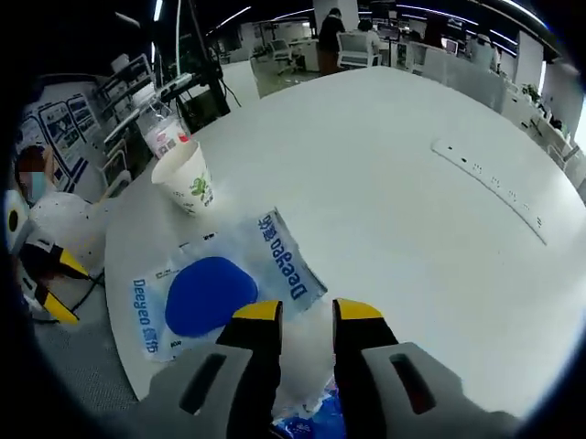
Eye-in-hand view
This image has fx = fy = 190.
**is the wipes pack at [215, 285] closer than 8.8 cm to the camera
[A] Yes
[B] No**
[B] No

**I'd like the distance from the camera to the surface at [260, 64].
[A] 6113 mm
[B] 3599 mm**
[B] 3599 mm

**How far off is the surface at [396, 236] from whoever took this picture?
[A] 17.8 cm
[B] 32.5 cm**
[A] 17.8 cm

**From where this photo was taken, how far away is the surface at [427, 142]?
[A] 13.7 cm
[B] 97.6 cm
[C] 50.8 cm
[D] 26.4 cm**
[D] 26.4 cm

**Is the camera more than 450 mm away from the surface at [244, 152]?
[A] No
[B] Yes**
[A] No

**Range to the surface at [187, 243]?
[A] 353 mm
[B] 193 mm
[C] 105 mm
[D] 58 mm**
[B] 193 mm

